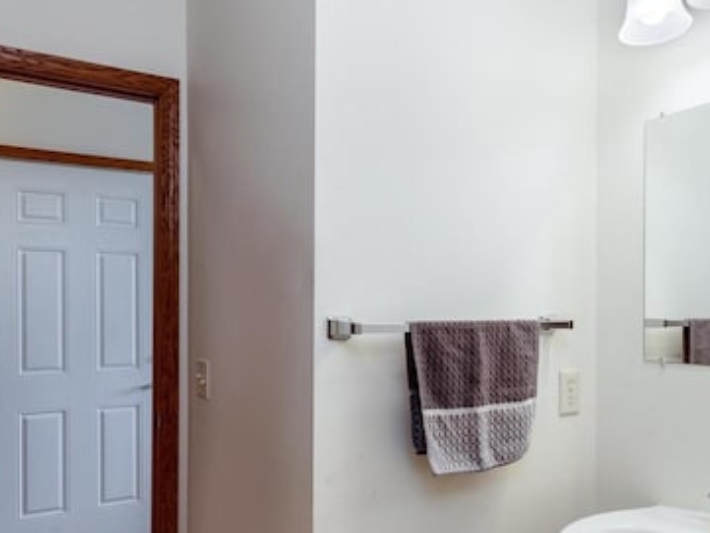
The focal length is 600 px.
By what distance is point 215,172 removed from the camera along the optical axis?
183 cm

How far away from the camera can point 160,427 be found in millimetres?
2001

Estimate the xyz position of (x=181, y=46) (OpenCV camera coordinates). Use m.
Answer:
(-0.58, -0.74, 2.14)

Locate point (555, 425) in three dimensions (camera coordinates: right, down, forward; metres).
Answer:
(0.53, 0.42, 1.52)

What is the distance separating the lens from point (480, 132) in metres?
1.44

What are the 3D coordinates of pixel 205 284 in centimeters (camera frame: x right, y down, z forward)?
(-46, 6, 190)

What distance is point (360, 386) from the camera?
4.12ft

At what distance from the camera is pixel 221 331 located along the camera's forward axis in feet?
5.70

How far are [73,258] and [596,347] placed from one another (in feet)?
8.37

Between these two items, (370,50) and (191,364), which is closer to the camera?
(370,50)

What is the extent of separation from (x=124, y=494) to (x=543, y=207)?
8.83 ft

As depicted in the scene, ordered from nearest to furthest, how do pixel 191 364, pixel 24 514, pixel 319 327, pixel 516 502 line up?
pixel 319 327 < pixel 516 502 < pixel 191 364 < pixel 24 514

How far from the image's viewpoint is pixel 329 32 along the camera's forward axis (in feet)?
4.13

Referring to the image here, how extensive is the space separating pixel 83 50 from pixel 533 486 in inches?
74.1

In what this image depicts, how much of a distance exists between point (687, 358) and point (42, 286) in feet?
9.28

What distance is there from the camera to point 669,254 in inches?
56.1

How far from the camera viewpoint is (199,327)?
6.36 ft

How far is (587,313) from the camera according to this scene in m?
1.59

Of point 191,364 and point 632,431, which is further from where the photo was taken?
point 191,364

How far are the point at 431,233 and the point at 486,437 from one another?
47 centimetres

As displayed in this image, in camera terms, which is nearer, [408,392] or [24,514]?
[408,392]

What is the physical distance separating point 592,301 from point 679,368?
289mm

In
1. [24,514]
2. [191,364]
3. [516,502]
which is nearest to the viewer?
[516,502]
